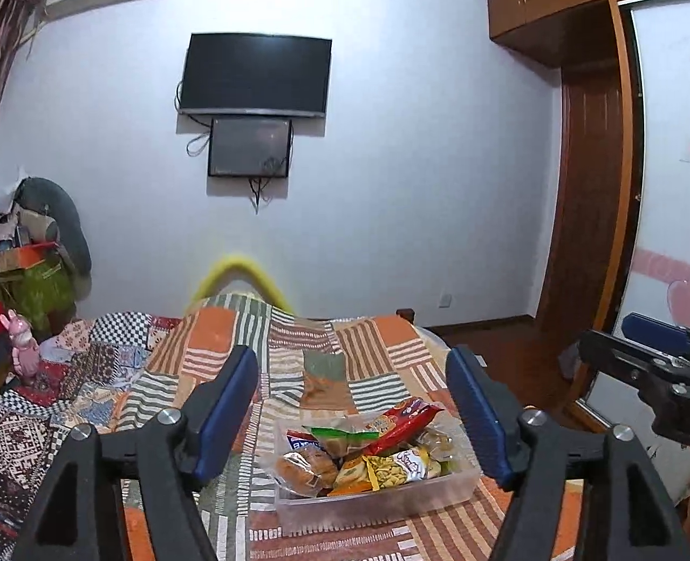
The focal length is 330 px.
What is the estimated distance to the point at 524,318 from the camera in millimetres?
2335

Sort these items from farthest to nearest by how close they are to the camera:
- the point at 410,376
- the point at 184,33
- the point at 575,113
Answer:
the point at 575,113 > the point at 184,33 > the point at 410,376

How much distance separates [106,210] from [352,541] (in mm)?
1759

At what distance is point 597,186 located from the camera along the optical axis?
1.615 meters

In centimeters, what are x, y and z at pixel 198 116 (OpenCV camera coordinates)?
(-72.9, -79.2, 137.3)

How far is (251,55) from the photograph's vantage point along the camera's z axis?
1287 mm

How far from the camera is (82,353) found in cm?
84.0

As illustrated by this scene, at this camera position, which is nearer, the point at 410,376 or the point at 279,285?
the point at 410,376

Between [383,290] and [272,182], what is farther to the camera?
[383,290]

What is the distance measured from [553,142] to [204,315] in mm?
2470

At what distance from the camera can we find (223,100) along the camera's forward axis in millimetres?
1323

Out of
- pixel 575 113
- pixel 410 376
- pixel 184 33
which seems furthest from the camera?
pixel 575 113

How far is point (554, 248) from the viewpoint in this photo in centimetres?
204.7

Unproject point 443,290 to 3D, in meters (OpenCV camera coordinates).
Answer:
(0.627, 0.065, 2.050)

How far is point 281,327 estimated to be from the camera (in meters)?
0.968

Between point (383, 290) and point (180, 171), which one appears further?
point (383, 290)

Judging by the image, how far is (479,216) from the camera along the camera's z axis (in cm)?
195.5

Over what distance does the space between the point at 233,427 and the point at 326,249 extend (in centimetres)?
167.7

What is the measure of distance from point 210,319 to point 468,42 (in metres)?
2.081

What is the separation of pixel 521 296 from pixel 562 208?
73.6cm

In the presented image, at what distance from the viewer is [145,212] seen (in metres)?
1.437

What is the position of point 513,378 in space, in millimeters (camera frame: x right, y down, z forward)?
(944, 563, 1649)

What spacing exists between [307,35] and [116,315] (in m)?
1.570
